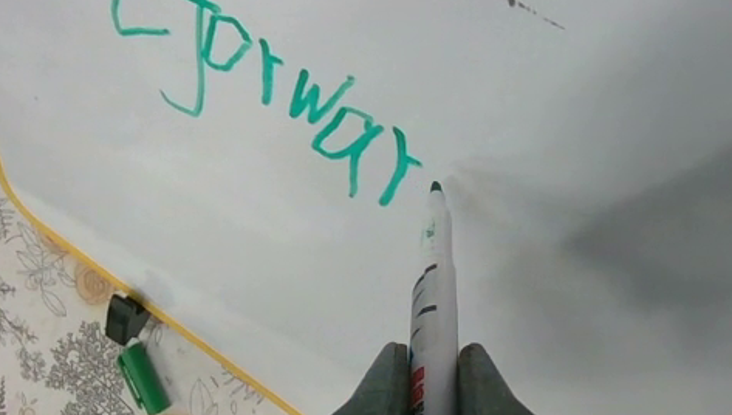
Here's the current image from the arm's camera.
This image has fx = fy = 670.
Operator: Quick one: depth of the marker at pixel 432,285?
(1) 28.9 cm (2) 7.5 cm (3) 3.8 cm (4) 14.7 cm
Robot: 4
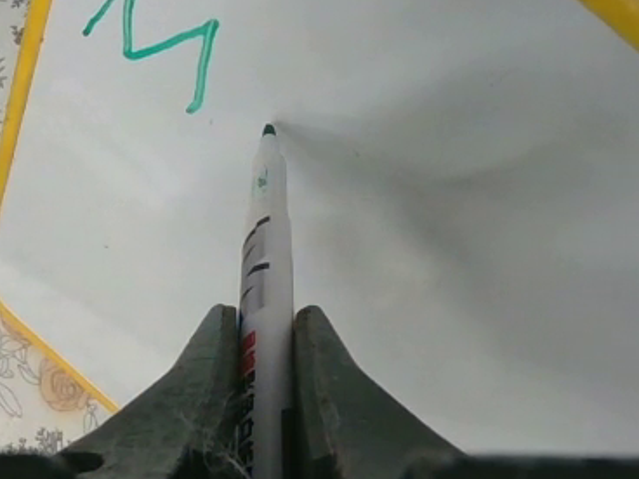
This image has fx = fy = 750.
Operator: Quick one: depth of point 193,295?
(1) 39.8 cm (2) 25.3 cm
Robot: 2
